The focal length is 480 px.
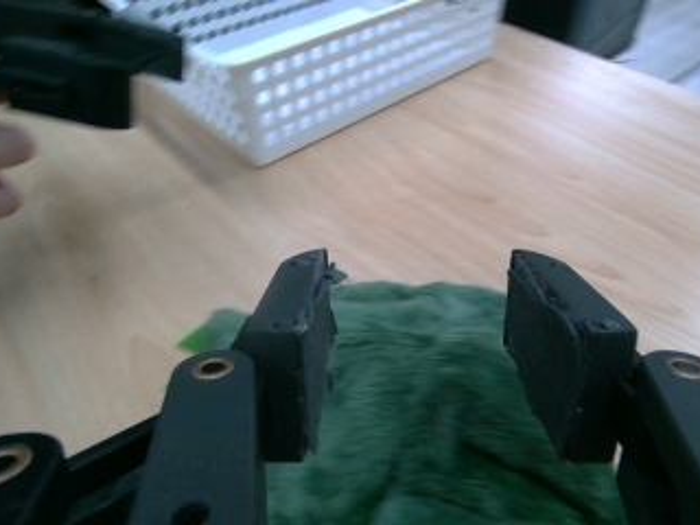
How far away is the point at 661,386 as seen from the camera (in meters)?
0.061

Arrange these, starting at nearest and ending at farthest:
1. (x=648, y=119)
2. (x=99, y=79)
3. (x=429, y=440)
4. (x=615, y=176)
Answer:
(x=99, y=79)
(x=429, y=440)
(x=615, y=176)
(x=648, y=119)

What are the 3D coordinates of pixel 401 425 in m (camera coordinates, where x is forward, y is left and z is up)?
(0.201, -0.022, -0.069)

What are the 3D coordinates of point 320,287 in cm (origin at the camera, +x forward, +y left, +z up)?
(9.1, 0.5, -0.5)

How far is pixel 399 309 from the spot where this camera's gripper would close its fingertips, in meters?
0.127

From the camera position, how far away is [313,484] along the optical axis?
0.192 metres

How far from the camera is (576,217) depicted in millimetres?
296

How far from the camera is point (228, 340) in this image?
24.5 centimetres

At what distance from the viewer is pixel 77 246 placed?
307 mm

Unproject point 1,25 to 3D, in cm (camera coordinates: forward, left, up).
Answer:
(20.9, 14.6, 10.0)

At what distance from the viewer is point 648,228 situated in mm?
286

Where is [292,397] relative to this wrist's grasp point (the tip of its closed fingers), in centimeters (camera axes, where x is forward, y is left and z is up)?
(-3.5, 2.6, -1.5)

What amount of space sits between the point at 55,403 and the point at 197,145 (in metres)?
0.216

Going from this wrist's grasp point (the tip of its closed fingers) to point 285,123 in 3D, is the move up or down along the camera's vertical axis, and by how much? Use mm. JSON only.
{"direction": "up", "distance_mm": 104}

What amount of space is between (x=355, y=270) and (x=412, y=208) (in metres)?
0.064

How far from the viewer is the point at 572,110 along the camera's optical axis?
38.4 cm

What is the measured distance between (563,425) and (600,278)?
215 mm

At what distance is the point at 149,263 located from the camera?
0.962 ft

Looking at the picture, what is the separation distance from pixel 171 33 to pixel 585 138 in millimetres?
294

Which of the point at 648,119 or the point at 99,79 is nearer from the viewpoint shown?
the point at 99,79

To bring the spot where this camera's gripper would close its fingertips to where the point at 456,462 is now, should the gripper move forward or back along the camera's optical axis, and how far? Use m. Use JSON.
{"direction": "forward", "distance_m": 0.080}

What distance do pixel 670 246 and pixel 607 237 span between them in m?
0.037

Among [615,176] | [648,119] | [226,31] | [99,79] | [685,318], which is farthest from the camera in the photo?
[226,31]

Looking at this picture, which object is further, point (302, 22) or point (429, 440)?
point (302, 22)

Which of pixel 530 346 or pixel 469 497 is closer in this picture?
pixel 530 346

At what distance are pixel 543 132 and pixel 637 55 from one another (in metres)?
1.909

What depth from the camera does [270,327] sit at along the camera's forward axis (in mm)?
75
